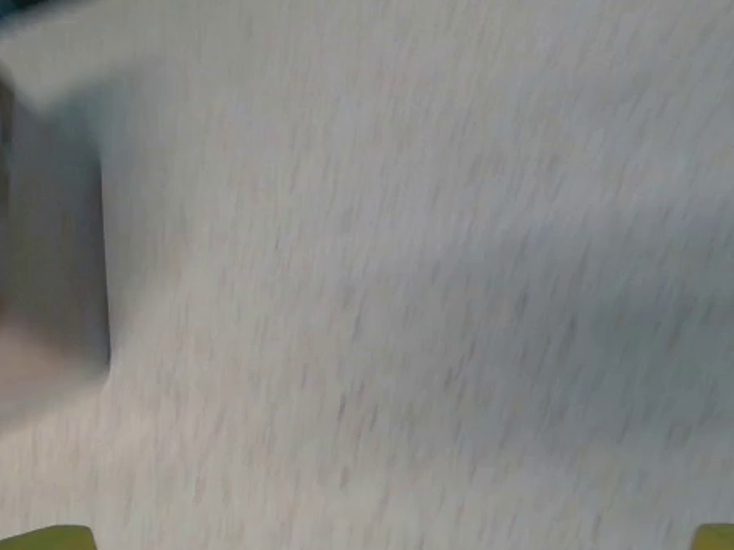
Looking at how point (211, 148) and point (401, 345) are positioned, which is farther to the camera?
point (211, 148)

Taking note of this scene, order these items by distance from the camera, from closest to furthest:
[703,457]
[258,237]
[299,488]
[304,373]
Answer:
[703,457] → [299,488] → [304,373] → [258,237]

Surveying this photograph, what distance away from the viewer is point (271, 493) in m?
0.269

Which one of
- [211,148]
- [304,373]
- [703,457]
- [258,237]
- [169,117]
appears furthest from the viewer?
[169,117]

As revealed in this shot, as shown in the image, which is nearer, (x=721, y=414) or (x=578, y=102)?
(x=721, y=414)

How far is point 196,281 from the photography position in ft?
1.132

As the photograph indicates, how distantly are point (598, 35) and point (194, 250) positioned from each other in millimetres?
236

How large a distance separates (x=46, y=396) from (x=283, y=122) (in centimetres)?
19.7

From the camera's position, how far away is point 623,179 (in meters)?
0.278

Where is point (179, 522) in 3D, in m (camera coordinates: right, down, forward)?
(-0.083, 0.110, 0.279)

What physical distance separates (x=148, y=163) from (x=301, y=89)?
107 millimetres

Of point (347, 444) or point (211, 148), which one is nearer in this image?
point (347, 444)

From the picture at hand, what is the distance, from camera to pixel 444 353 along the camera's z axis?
0.270 m

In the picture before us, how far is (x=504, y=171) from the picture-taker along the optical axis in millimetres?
304

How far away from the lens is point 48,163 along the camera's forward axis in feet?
1.200

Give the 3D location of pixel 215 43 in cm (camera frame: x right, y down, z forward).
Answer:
(-10.1, -15.5, 44.3)

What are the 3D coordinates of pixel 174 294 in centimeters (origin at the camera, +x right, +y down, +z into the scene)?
(-10.3, 1.1, 34.6)

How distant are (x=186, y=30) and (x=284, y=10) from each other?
0.081 meters

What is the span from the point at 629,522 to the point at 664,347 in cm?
6.6

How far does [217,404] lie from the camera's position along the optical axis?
11.87 inches

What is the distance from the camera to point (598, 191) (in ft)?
0.918

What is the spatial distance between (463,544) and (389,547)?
2.9 centimetres

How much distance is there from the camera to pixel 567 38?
328 mm
